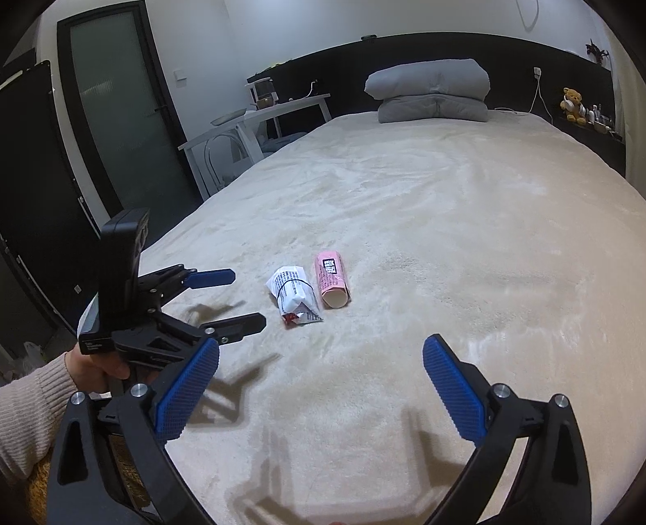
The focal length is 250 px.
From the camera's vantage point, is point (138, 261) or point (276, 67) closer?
point (138, 261)

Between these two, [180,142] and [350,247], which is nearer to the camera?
[350,247]

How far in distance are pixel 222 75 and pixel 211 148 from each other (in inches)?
29.83

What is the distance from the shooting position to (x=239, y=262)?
0.370 m

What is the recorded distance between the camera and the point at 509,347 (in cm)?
16.1

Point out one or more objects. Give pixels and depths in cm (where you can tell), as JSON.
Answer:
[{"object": "wrapper", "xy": [293, 292], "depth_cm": 24.0}, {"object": "tube", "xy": [332, 277], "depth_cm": 25.9}, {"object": "dark door", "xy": [117, 119]}]

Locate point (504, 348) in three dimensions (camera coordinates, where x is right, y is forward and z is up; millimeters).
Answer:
(154, 162, -71)

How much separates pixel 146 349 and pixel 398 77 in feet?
4.713

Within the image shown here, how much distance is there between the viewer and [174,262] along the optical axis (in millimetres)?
440

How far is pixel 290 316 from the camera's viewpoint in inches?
9.70

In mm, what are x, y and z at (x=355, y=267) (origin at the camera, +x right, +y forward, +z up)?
(39, 295, -6)

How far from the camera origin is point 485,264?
0.785ft

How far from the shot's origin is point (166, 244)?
0.536 metres

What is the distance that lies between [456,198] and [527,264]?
172mm

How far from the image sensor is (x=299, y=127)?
6.083ft

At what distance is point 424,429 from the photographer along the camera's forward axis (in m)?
0.137

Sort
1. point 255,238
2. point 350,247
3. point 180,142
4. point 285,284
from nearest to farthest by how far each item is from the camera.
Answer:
point 285,284 < point 350,247 < point 255,238 < point 180,142

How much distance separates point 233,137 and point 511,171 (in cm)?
174.9
